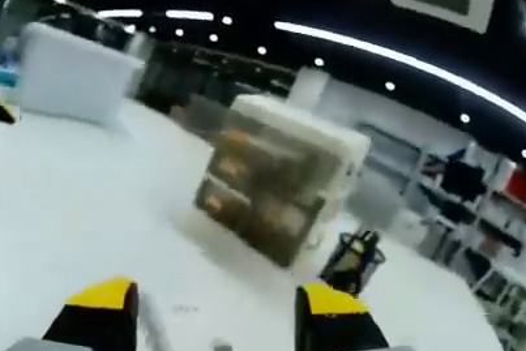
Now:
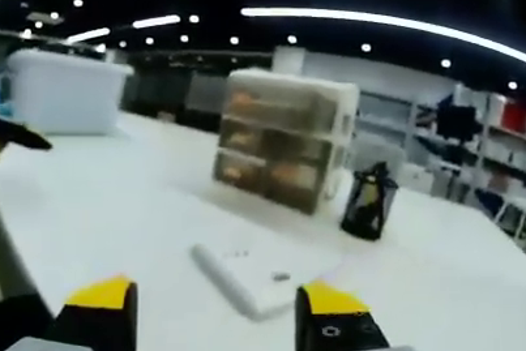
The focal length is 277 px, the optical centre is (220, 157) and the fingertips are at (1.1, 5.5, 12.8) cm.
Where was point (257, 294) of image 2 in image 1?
out of view
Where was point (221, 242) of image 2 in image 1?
[174, 287]
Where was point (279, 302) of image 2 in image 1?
out of view
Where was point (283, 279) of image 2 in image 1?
out of view
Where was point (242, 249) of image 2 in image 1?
[190, 304]
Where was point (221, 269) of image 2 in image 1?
[159, 323]
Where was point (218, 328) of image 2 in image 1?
out of view
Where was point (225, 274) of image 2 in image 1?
[161, 330]
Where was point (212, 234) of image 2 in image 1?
[169, 274]
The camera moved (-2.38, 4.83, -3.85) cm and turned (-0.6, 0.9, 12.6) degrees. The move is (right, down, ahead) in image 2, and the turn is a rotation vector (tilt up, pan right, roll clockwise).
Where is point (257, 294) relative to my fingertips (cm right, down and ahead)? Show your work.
Same point in image 1: out of view, so can't triangulate
Depth ≈ 21.5 cm
Right of the camera ≈ 3.2 cm
Down from the camera ≈ 11.7 cm
From the fingertips = (right, down, depth) − fingertips = (3.2, 11.7, 21.5) − (1.1, 5.5, 12.8) = (2.1, 6.2, 8.7) cm
If I closed now, would that point be between the fingertips? no
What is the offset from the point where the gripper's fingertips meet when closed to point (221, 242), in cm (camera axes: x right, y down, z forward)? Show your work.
Same point in image 1: (174, 287)
Lens distortion: too large to triangulate
Depth ≈ 32.2 cm
Right of the camera ≈ 0.1 cm
Down from the camera ≈ 10.2 cm
From the fingertips = (right, down, depth) − fingertips = (0.1, 10.2, 32.2) − (1.1, 5.5, 12.8) = (-1.0, 4.7, 19.4) cm
If I closed now, would that point be between the fingertips? no
